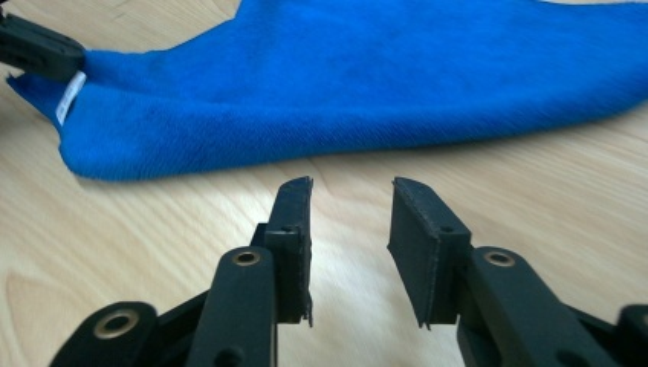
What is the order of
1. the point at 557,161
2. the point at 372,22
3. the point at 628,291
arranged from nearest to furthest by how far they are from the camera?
the point at 628,291 → the point at 557,161 → the point at 372,22

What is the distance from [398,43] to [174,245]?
0.178 metres

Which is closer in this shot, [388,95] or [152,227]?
[152,227]

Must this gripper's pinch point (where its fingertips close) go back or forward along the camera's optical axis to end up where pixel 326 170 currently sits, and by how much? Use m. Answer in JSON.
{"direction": "forward", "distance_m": 0.056}

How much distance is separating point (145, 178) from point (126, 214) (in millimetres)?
22

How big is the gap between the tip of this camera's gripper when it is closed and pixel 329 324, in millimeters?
50

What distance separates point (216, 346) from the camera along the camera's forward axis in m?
0.048

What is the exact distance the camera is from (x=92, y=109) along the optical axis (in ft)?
0.638

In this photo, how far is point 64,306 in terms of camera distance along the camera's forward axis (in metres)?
0.145

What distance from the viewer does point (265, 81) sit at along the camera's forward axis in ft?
0.693

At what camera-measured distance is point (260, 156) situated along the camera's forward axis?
172mm

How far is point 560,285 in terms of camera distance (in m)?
0.122

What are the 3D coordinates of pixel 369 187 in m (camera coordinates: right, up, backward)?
(0.022, -0.002, -0.159)

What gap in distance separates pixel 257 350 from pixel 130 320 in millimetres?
25

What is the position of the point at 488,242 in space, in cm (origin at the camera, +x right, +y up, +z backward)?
(6.7, -2.4, -13.5)

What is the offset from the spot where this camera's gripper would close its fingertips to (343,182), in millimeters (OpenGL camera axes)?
(1, 7, -50)

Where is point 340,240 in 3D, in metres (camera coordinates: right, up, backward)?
(0.007, -0.025, -0.145)

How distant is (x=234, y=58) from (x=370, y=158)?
12.7 centimetres

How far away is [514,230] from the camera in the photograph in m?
0.137

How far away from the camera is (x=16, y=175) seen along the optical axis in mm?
199

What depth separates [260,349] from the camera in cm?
4.8

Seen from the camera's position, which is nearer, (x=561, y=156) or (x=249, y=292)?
(x=249, y=292)

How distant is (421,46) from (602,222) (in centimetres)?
13.7

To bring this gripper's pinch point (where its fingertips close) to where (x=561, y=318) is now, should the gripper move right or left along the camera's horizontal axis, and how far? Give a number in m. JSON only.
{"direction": "right", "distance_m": 0.029}

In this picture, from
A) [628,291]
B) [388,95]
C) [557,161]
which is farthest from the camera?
[388,95]

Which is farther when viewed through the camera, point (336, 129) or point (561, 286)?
point (336, 129)

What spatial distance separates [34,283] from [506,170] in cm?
22.6
